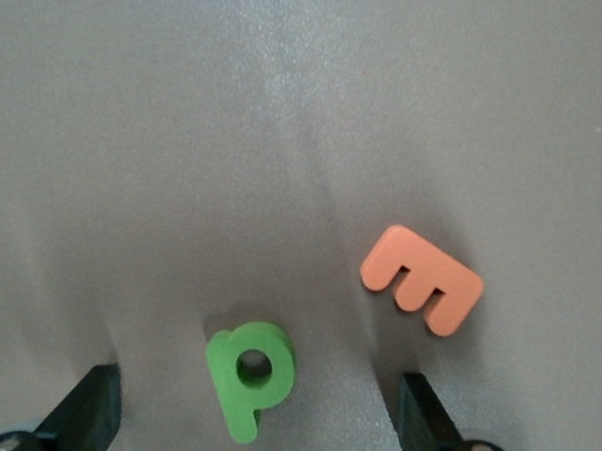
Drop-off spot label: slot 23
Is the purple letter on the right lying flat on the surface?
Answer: The letter on the right is orange, not purple.
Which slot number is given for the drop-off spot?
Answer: The drop-off spot is slot 23.
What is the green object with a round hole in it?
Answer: It looks like a toy letter, shaped like a lowercase p.
Depth of the spot at (454, 176) from the viewer?
Answer: Roughly 13.9 centimetres.
i need the depth for the green letter near (250, 375)
Answer: Roughly 14.4 centimetres.
distance camera the spot at (349, 231)
Answer: Roughly 14.1 centimetres.
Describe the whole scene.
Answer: Two colourful toy letters, one green and one orange, lie on a plain grey surface. The dark tips of a gripper reach in from the bottom edge, one on the left and one on the right. The rest of the surface is mostly empty, with soft shadows and some faint shine.
